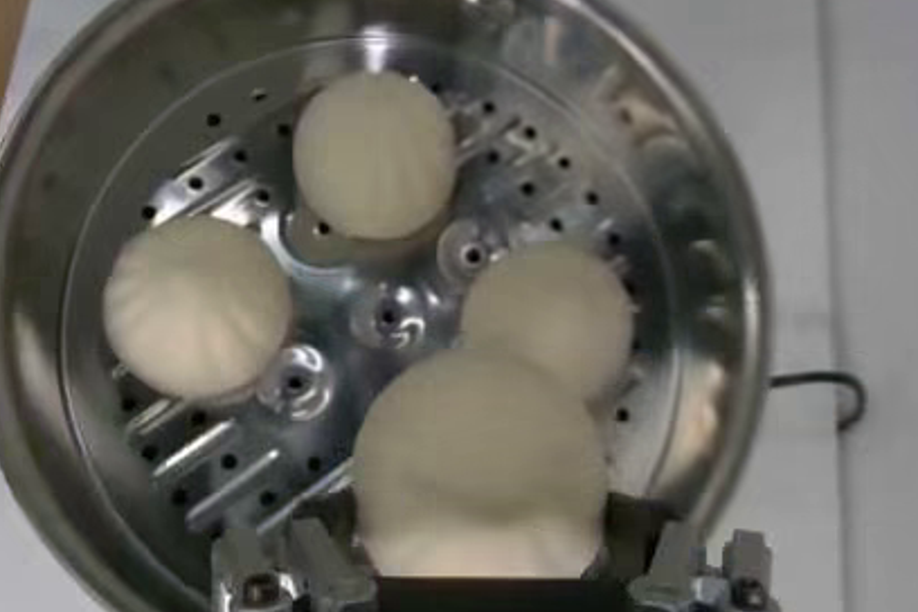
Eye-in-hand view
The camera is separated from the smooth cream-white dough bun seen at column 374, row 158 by 31.3 centimeters.
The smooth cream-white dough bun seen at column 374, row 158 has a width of 7.2 centimeters.
